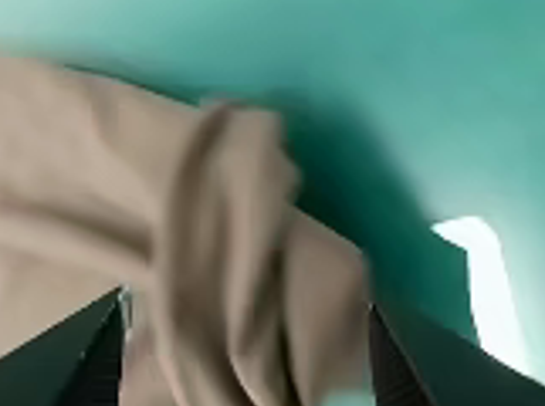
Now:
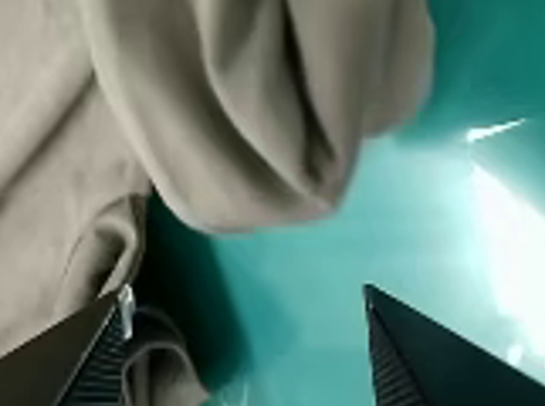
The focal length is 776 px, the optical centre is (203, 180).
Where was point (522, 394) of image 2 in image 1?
on the gripper
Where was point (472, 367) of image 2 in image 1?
on the gripper
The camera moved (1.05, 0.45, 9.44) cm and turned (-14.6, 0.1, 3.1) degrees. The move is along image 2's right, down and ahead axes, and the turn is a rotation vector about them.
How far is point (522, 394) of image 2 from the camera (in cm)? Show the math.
In image 1: it moves with the camera, so can't triangulate
Depth by eye ≈ 13.2 cm
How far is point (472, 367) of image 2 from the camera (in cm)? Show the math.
In image 1: it moves with the camera, so can't triangulate
Depth by eye ≈ 14.4 cm
